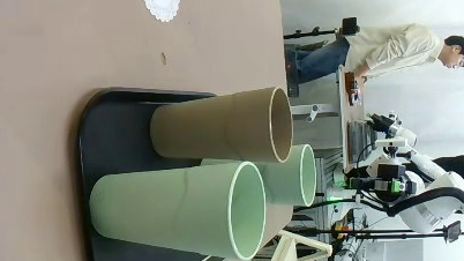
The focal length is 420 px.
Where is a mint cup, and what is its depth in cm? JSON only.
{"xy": [202, 209], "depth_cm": 31.8}
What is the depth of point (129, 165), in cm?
44.9
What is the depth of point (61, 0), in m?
0.34
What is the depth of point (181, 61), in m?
0.58
